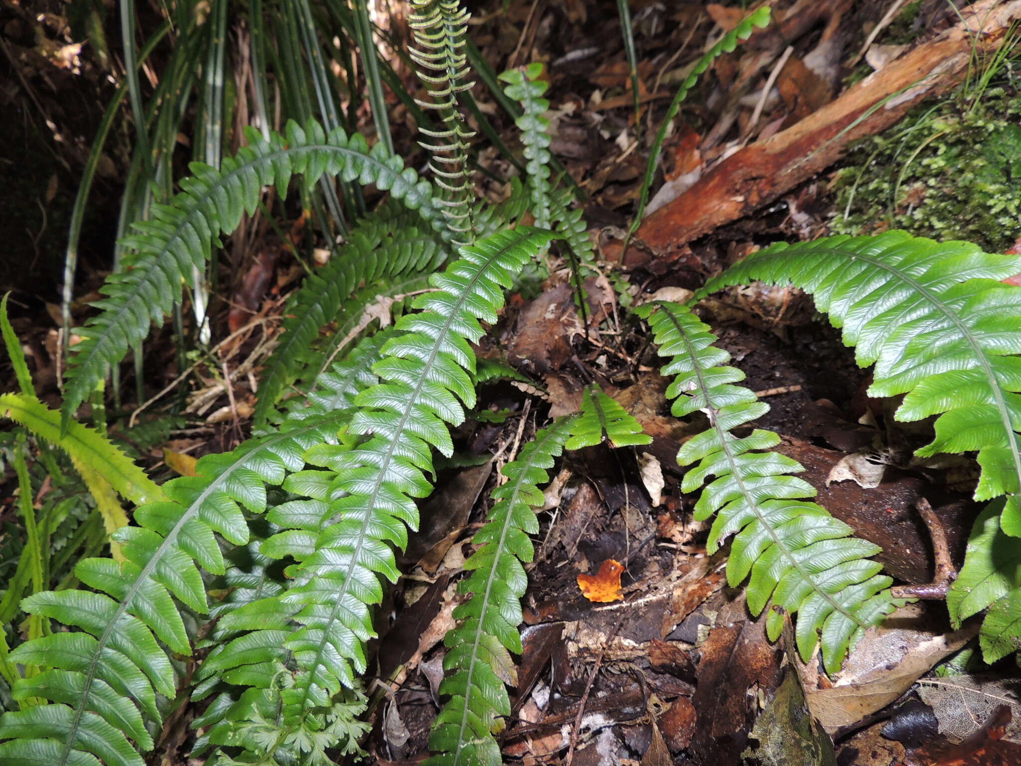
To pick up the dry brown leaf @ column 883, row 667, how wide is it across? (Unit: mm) around 40mm
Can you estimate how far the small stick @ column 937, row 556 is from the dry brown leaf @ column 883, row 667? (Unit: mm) around 74mm
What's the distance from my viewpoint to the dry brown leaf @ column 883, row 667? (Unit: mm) around 397mm
